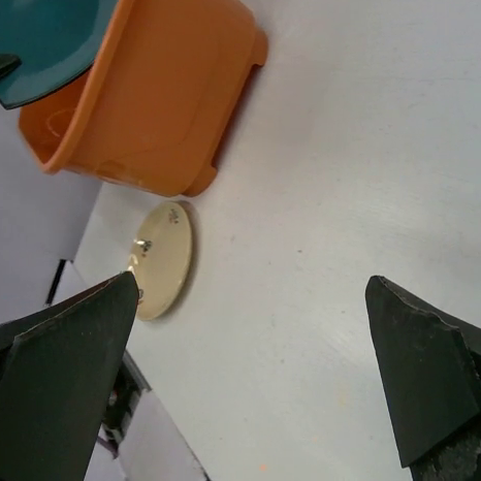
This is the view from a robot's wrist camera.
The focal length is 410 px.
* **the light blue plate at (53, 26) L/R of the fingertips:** Left.
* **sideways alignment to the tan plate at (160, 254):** 13.5 centimeters to the left.
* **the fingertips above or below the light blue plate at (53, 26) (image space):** Below.
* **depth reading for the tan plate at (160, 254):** 52.6 centimeters.
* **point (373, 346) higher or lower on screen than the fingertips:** Lower.
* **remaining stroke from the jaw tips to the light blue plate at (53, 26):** 36.1 centimeters.
